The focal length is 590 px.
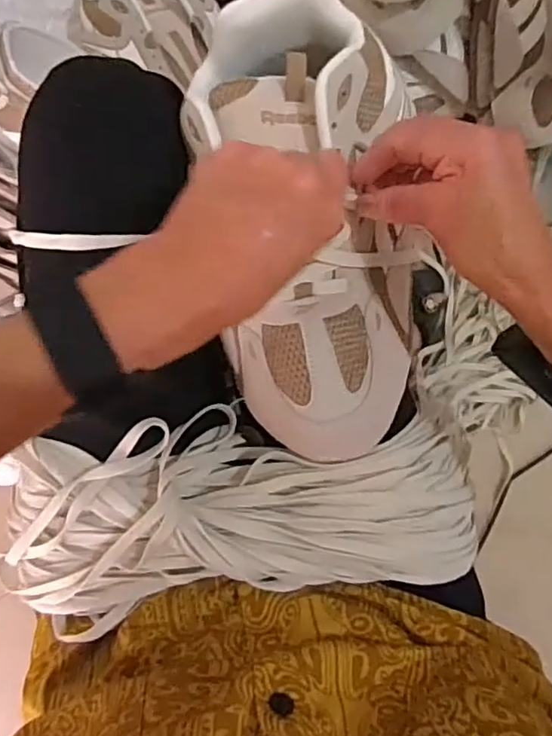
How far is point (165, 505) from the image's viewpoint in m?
0.337

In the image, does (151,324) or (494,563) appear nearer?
(151,324)

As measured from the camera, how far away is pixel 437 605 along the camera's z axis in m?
0.365

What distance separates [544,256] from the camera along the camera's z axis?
0.909 ft

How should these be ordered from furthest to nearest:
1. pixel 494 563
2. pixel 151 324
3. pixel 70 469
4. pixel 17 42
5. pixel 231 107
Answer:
pixel 494 563 > pixel 17 42 > pixel 70 469 > pixel 231 107 > pixel 151 324

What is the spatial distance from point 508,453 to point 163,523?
52.1 cm

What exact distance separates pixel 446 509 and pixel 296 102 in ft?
0.840

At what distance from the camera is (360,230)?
33.8 cm

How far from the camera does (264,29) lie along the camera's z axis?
337mm

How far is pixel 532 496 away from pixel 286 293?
2.554 feet

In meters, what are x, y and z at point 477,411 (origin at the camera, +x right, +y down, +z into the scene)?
(0.241, 0.052, 0.703)

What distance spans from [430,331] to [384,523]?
37.3cm

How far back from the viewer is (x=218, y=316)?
248 millimetres

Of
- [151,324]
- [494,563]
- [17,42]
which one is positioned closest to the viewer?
[151,324]

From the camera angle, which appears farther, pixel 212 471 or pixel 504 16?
pixel 504 16

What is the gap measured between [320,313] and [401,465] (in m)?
0.108

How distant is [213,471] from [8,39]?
0.415m

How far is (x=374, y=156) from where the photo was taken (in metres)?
0.306

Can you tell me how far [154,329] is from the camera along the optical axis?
9.08 inches

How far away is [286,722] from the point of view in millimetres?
269

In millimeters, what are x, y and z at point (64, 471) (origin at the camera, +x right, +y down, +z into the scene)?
(-127, 63, 353)

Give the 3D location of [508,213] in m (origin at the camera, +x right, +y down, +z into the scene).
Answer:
(0.108, -0.072, 0.272)

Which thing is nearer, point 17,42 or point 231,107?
point 231,107
